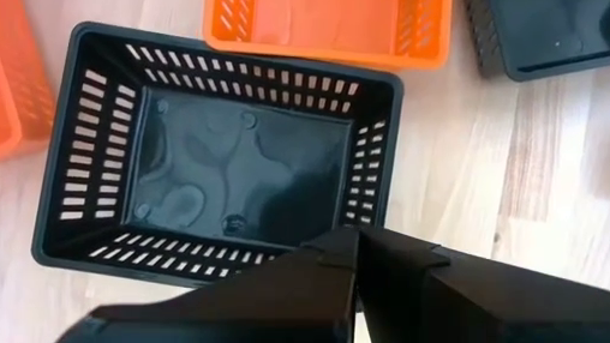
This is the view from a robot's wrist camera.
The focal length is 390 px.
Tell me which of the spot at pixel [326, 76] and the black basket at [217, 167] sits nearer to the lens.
spot at pixel [326, 76]
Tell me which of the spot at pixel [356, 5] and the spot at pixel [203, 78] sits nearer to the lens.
spot at pixel [203, 78]
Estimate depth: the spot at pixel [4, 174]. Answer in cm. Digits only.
23.9
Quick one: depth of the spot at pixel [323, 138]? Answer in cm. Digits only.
23.9
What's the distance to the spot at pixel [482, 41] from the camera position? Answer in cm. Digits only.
22.4
